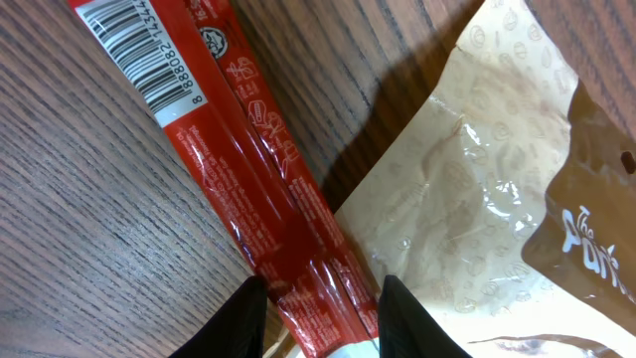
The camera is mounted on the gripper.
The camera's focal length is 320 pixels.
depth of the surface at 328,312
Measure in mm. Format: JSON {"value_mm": 94}
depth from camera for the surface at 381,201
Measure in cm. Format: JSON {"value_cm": 9.1}
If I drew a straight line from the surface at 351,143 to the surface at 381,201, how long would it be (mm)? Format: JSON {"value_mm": 22}
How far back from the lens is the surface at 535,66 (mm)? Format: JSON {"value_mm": 96}
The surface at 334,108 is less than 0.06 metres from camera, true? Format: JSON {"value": false}
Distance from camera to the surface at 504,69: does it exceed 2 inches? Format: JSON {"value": true}
